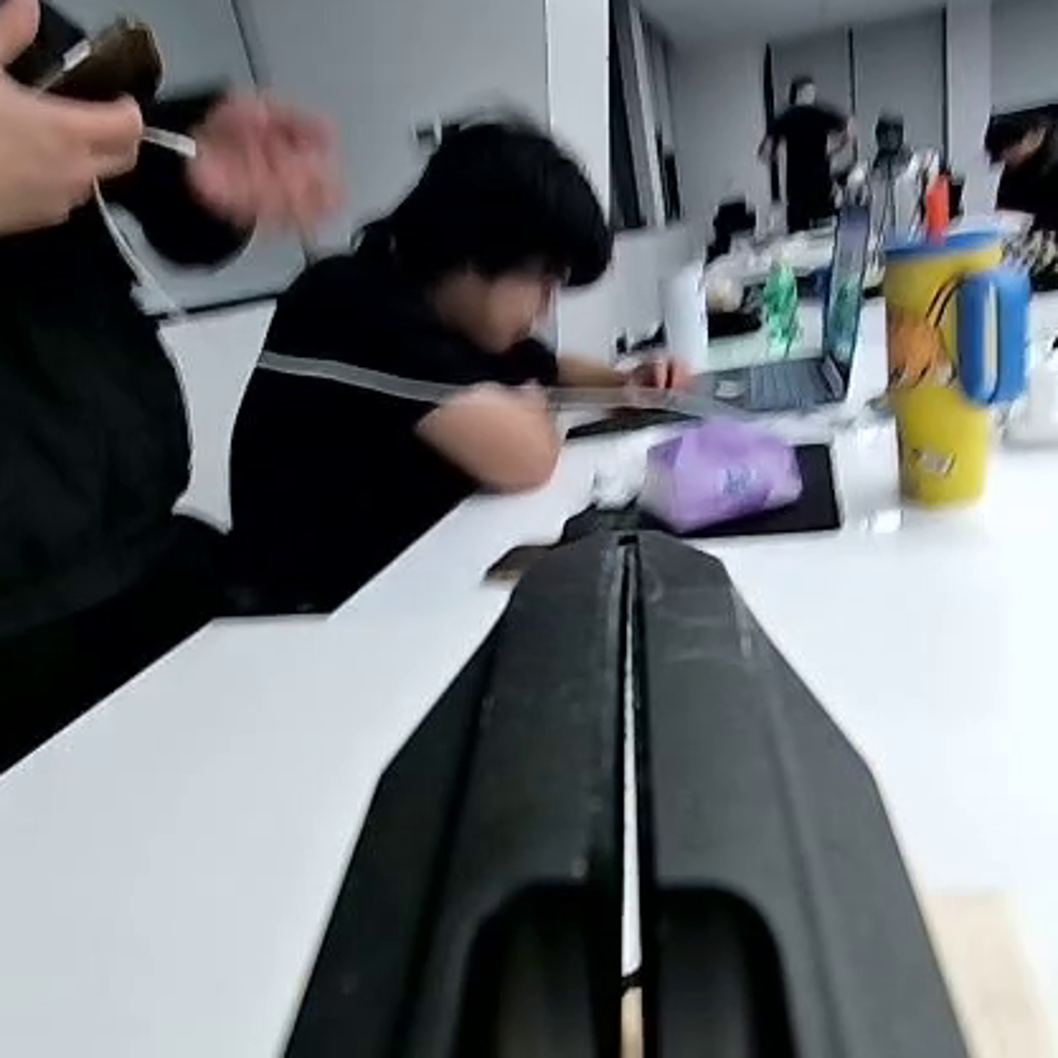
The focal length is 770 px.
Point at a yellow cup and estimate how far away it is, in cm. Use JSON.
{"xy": [960, 308], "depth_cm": 55.1}
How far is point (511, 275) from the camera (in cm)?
85.4
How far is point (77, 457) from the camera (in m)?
0.579
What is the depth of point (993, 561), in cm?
52.7
